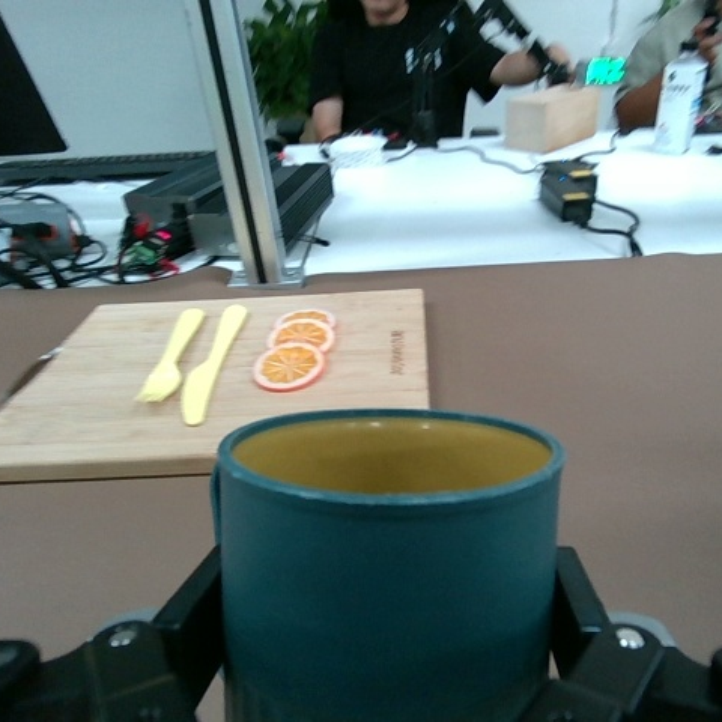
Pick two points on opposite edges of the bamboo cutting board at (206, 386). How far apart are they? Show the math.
True size ≈ 32.7 cm
Endpoints: (13, 396), (426, 376)
Apparent size = √((426 - 13)² + (396 - 376)²) = 413 px
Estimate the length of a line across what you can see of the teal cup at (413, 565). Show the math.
True size ≈ 6.7 cm
Endpoints: (221, 565), (554, 565)
Apparent size = 554 - 221 = 333 px
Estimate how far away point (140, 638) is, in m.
0.108
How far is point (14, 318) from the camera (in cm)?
60.7
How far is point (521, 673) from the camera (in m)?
0.115
